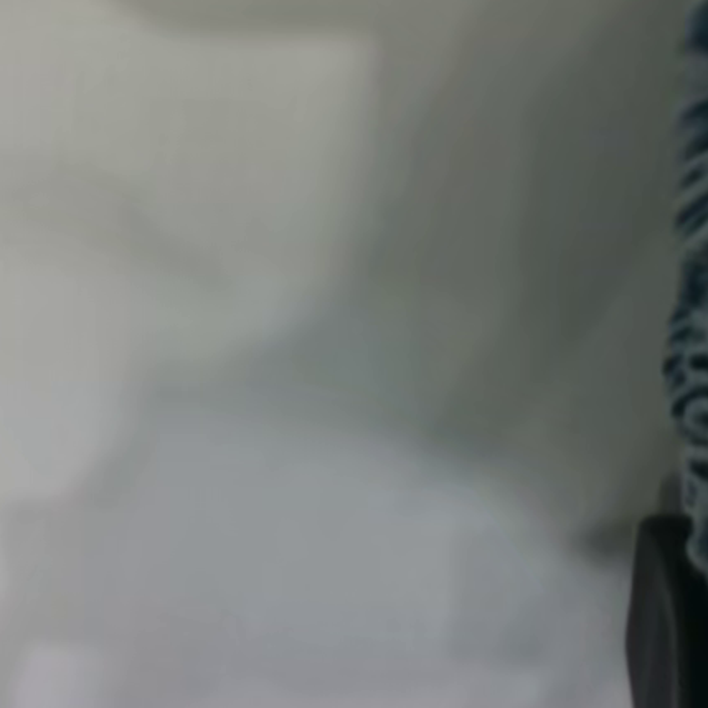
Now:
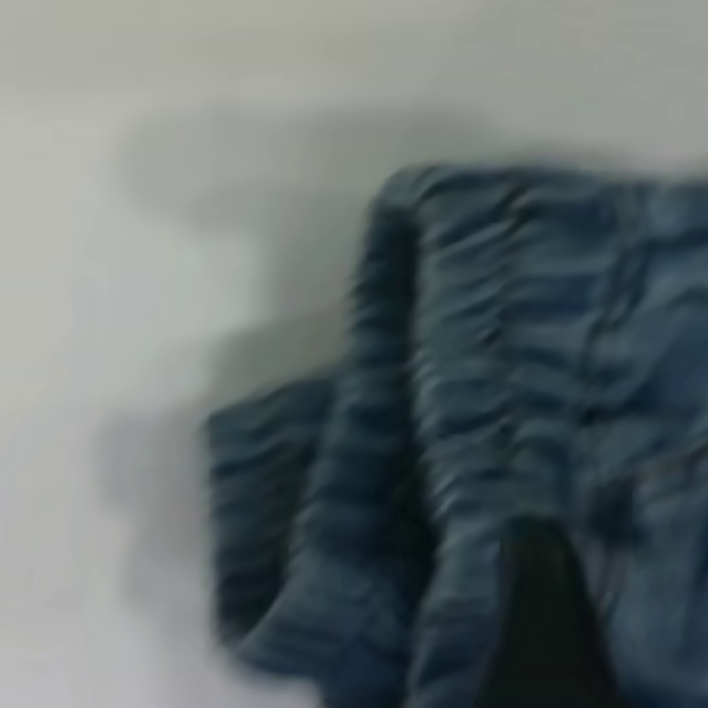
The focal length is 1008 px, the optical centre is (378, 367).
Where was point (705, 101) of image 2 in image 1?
out of view
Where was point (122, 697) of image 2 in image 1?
out of view
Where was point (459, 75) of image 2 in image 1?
out of view
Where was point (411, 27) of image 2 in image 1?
out of view
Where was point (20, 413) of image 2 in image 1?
out of view
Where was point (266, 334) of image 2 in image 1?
out of view
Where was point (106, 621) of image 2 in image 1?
out of view
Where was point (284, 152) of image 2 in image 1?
out of view
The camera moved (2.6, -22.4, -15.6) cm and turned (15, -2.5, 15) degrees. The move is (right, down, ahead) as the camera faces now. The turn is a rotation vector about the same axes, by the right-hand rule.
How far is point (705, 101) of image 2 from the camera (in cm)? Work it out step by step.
Same point in image 1: out of view, so can't triangulate
Depth ≈ 25.7 cm
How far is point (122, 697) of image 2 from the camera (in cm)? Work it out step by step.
Same point in image 1: out of view, so can't triangulate
Depth ≈ 25.4 cm
